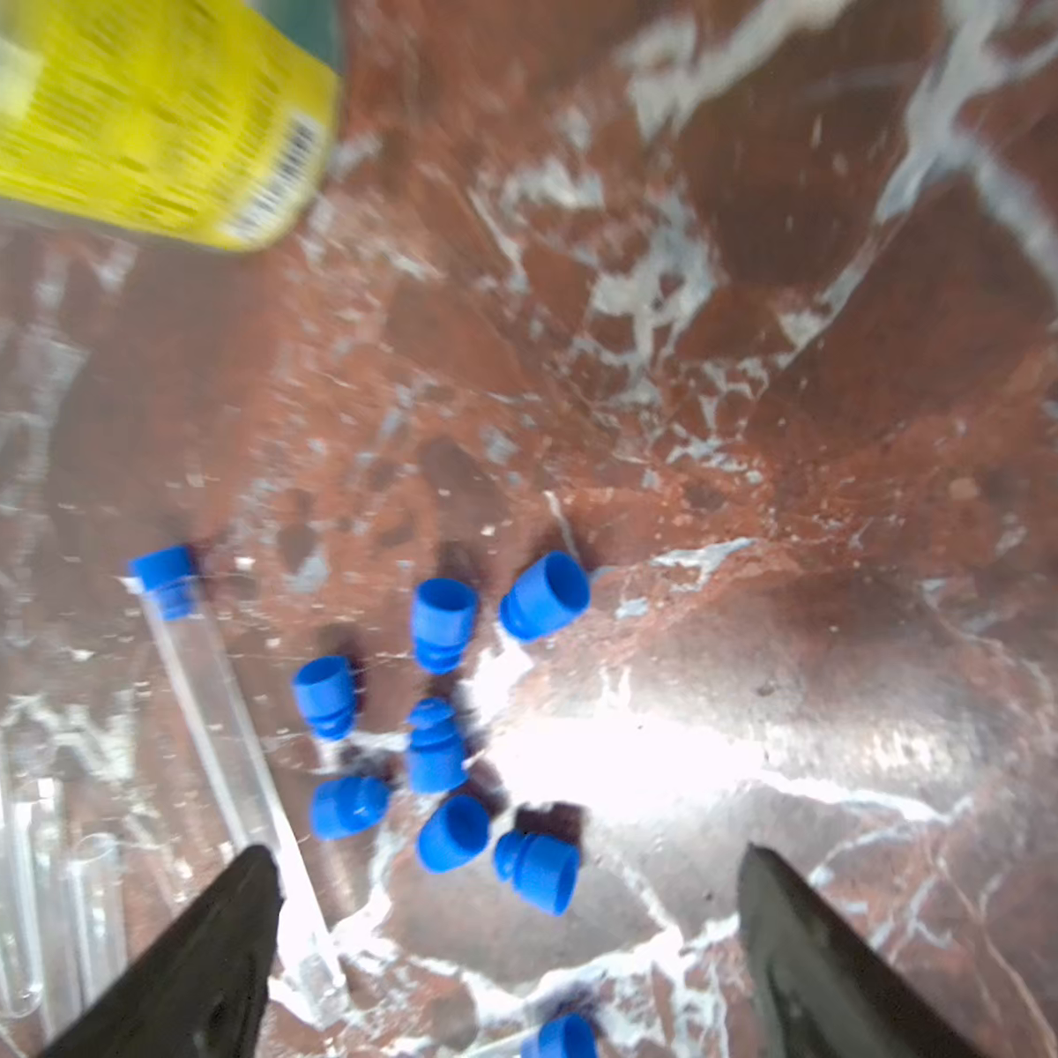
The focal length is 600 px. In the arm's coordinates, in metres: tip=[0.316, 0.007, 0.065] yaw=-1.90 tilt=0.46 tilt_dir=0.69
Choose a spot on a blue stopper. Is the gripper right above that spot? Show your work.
Blue stopper: pixel (549, 597)
Going straight down, the gripper lands at: (599, 696)
Offset right in the picture ≈ -0.009 m
Offset up in the picture ≈ 0.027 m
Picture right, in the arm's axes = (cos(yaw), sin(yaw)) = (cos(-1.90), sin(-1.90)) = (-0.323, -0.946)
Picture up, in the arm's axes = (-sin(yaw), cos(yaw)) = (0.946, -0.323)
Move = offset right * picture right + offset up * picture up = -0.009 * (-0.323, -0.946) + 0.027 * (0.946, -0.323) = (0.028, 0.000) m
Goal = tip + move = (0.316, 0.007) + (0.028, 0.000) = (0.344, 0.007) m
Distance to move = sqrt(0.028^2 + 0.000^2) = 0.028 m
Lined up (within 0.02 m)? 0.028 >= 0.02, so no
